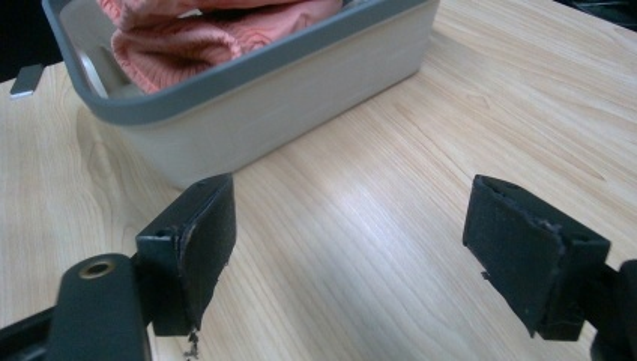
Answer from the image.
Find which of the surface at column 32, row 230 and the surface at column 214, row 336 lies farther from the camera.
surface at column 32, row 230
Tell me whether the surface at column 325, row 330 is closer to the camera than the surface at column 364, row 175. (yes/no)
yes
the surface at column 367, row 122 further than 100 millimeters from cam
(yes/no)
yes
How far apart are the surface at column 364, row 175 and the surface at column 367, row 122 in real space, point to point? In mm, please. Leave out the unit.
53
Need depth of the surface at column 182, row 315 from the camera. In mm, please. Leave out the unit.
66
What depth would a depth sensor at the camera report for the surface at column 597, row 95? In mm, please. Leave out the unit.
265
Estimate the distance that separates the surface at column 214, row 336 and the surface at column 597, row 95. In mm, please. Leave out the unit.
336
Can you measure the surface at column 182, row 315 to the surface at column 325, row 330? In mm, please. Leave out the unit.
124
